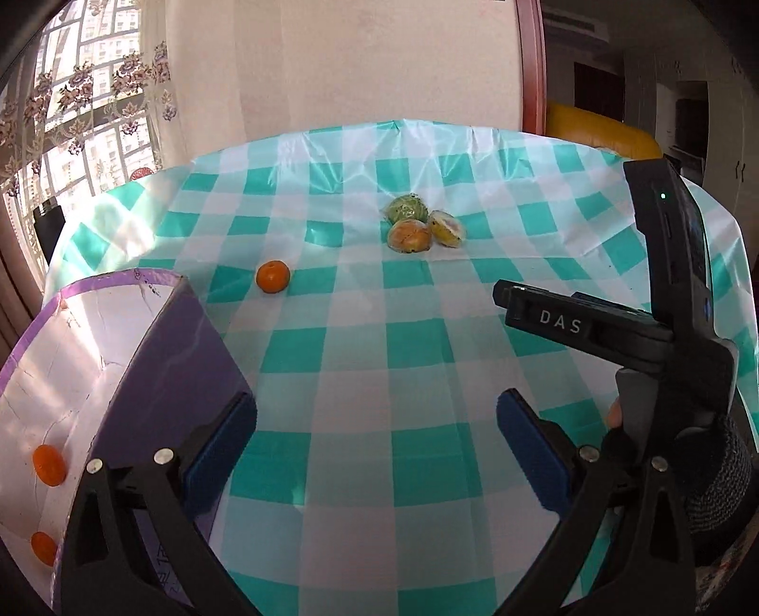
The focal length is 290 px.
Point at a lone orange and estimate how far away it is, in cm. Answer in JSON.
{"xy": [273, 276], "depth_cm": 31.6}
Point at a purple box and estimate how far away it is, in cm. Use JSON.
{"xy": [157, 379], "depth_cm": 10.9}
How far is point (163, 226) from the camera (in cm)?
32.5
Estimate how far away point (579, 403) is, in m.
0.186
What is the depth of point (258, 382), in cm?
23.1
